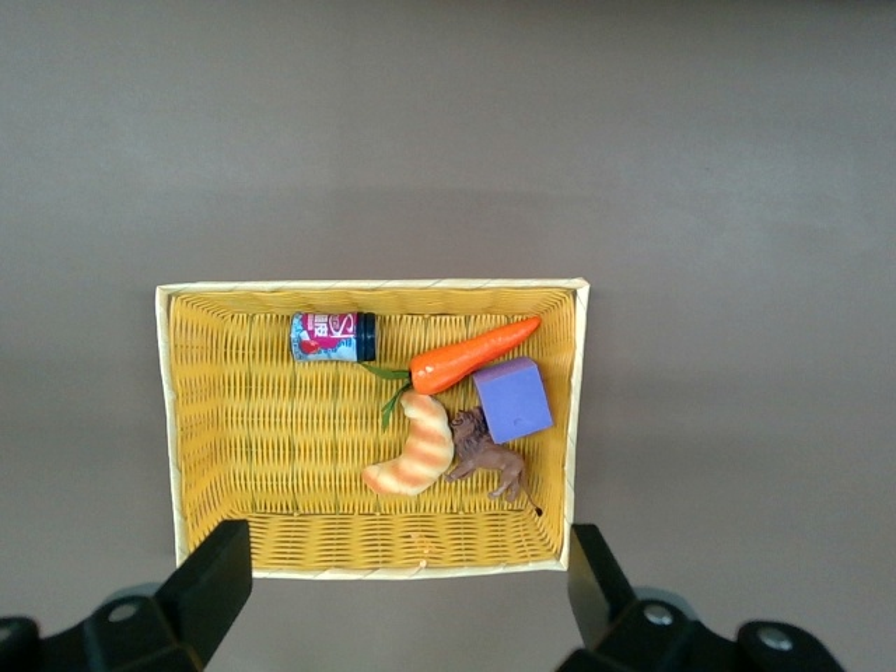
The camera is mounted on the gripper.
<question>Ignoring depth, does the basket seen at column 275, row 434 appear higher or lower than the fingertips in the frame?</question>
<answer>Higher</answer>
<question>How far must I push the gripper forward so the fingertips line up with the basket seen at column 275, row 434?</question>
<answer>Roughly 39.6 cm</answer>
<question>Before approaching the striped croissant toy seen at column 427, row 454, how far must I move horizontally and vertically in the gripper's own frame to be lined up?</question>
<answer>0.9 cm to the left, 9.9 cm down</answer>
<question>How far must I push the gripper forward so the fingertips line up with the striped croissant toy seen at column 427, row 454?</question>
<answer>Roughly 36.7 cm</answer>
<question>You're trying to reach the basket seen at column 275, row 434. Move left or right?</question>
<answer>Left</answer>
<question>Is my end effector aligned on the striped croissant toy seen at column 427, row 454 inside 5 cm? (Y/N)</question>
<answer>N</answer>
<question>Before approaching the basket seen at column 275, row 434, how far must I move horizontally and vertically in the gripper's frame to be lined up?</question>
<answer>17.0 cm to the left, 8.7 cm down</answer>
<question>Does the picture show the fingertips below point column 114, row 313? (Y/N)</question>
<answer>Y</answer>
